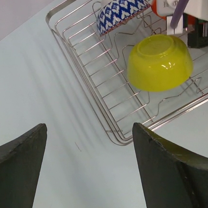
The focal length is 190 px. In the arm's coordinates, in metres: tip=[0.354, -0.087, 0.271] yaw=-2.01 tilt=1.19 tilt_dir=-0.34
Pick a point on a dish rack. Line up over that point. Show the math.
Dish rack: pixel (104, 92)
Going straight down, the gripper lands at: (121, 148)
Error right in the image ≈ -0.031 m
Error up in the image ≈ 0.122 m
Image right, in the arm's axes = (cos(yaw), sin(yaw)) = (cos(-2.01), sin(-2.01)) = (-0.425, -0.905)
Image up, in the arm's axes = (-sin(yaw), cos(yaw)) = (0.905, -0.425)
Move = error right × image right + error up × image up = -0.031 × (-0.425, -0.905) + 0.122 × (0.905, -0.425) = (0.124, -0.024) m
New position = tip + move = (0.354, -0.087) + (0.124, -0.024) = (0.478, -0.111) m
Distance to move = √(0.124² + (-0.024)²) = 0.126 m
Already lined up (within 0.02 m)? 0.126 ≥ 0.02, so no
